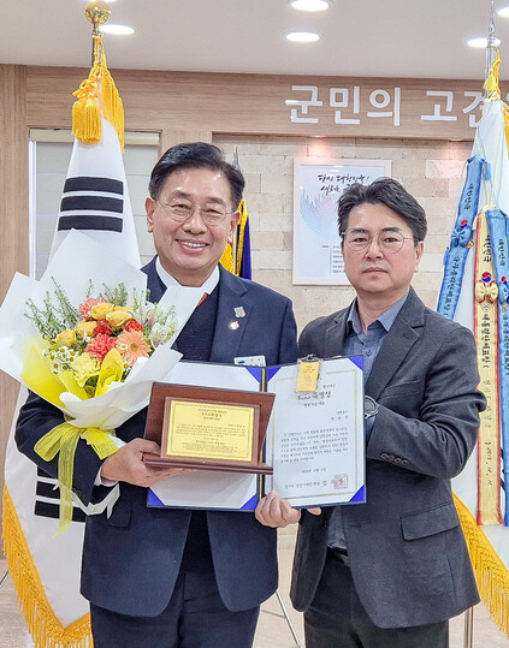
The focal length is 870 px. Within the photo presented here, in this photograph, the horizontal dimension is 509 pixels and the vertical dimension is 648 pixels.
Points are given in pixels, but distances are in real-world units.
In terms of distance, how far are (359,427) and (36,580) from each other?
4.64ft

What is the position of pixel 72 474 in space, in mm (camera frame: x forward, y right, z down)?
(1678, -352, 291)

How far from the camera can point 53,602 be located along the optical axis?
2.62 meters

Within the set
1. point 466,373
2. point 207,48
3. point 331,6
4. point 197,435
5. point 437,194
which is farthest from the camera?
point 437,194

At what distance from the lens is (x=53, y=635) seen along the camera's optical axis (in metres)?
2.62

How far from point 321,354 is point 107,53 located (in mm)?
2927

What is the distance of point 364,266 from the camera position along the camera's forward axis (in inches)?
73.5

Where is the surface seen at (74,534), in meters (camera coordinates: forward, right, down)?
(2.64, -0.55, 0.64)

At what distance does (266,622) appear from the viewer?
3.97 metres

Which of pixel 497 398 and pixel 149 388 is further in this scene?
pixel 497 398

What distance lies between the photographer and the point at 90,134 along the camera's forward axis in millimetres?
2575

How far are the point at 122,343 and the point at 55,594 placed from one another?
1.40 metres

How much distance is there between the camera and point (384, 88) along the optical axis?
490 cm

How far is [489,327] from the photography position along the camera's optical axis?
8.65ft

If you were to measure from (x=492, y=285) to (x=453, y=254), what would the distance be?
0.16 meters

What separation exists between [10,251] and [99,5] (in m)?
2.51

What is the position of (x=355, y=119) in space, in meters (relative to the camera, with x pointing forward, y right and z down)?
(4.90, 0.57, -1.15)

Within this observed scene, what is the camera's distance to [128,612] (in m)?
1.65

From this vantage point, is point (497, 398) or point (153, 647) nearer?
point (153, 647)

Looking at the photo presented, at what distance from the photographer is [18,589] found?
2703 millimetres

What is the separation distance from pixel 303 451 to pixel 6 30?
3.02 m

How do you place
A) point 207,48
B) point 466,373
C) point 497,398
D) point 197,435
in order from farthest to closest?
1. point 207,48
2. point 497,398
3. point 466,373
4. point 197,435
